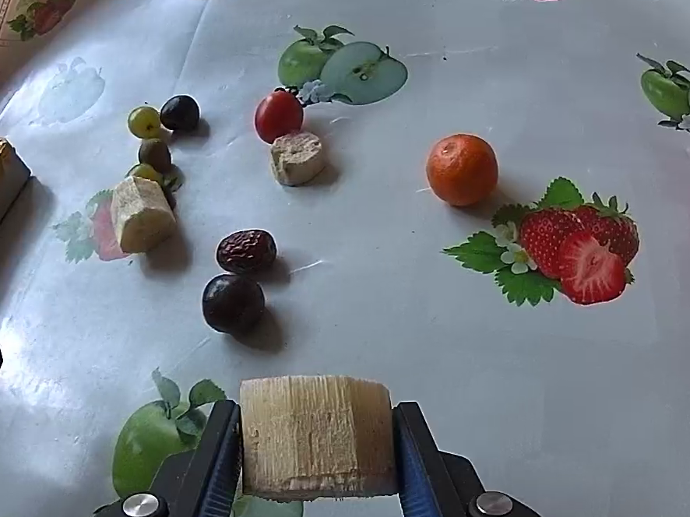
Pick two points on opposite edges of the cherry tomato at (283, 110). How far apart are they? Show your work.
Real span ~ 3.0 cm
Edges: (254, 124), (300, 103)
Span in pixels = sqrt((300 - 254)**2 + (124 - 103)**2) = 51 px
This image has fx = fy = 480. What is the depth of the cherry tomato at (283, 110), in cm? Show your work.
Depth = focal length * real span / span in pixels = 480 * 3.0 / 51 = 28.2 cm
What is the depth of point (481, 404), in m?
0.175
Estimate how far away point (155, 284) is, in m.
0.251
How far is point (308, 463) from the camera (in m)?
0.097
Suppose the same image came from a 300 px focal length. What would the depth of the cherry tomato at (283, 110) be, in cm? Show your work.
Depth = focal length * real span / span in pixels = 300 * 3.0 / 51 = 17.6 cm
